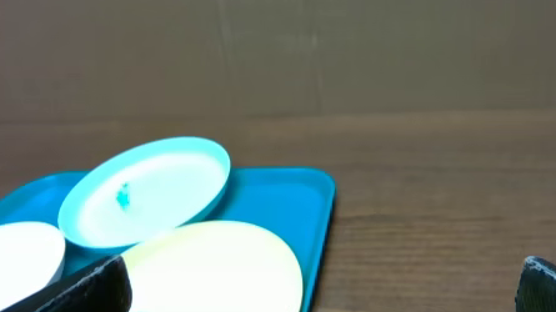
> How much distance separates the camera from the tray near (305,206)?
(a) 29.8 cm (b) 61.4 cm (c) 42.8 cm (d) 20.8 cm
(c)
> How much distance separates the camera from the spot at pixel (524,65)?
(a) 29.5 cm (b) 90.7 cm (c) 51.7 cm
(c)
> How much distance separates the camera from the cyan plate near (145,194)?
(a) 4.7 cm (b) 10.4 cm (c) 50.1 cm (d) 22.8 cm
(c)
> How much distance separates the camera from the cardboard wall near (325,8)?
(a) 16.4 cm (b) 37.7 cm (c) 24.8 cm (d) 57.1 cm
(d)
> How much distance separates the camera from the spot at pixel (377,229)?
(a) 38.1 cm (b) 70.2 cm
(a)
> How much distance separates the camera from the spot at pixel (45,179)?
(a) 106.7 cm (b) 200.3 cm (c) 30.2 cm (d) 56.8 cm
(d)
